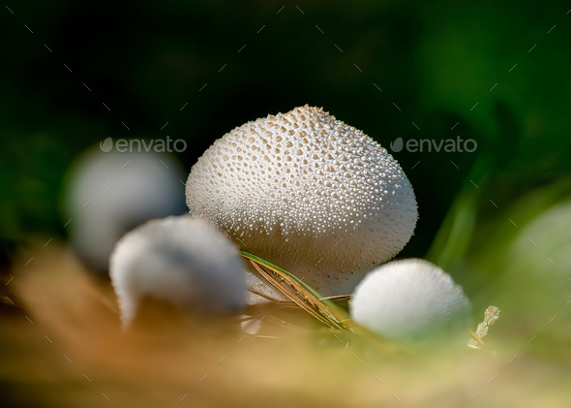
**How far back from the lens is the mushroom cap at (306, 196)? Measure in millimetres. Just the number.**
147

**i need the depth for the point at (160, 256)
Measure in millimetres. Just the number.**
118

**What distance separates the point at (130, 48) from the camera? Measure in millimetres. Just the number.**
141

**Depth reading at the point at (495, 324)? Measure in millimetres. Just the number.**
137

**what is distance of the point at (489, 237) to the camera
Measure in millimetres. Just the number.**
154

